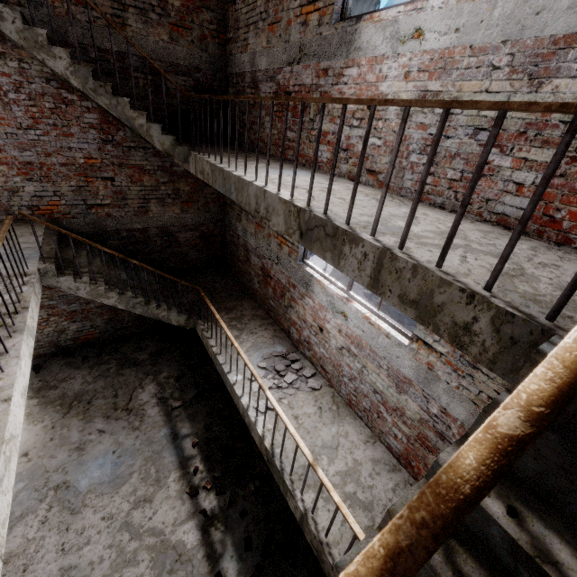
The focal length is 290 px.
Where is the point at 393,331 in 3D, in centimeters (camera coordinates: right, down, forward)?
(145, 59, 398)

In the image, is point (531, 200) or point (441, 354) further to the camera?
point (441, 354)

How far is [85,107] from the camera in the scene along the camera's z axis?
5652 millimetres

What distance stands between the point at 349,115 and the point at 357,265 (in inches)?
112

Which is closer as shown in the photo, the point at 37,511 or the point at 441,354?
the point at 441,354

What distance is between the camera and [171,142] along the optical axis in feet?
15.2

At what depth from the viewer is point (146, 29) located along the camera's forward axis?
558 cm

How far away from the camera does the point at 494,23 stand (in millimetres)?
2410

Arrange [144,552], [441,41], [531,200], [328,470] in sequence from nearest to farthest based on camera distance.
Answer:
[531,200] → [441,41] → [328,470] → [144,552]

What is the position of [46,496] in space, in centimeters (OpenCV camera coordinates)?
(-408, 351, 487)

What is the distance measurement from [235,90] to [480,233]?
6227mm

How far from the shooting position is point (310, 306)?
214 inches

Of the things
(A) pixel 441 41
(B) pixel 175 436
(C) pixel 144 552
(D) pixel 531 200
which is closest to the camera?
(D) pixel 531 200

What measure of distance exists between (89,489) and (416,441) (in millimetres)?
5495

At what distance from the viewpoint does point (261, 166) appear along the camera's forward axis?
4.27m

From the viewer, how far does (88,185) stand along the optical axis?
20.6 ft

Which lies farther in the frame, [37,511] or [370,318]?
[37,511]

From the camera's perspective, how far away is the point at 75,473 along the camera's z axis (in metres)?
5.21

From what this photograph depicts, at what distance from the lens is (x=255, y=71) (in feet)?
18.3

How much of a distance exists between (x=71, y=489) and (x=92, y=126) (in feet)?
22.3

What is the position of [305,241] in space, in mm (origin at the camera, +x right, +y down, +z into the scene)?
(145, -410, 2500)

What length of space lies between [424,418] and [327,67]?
4.93 m

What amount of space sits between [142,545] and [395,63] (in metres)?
7.44
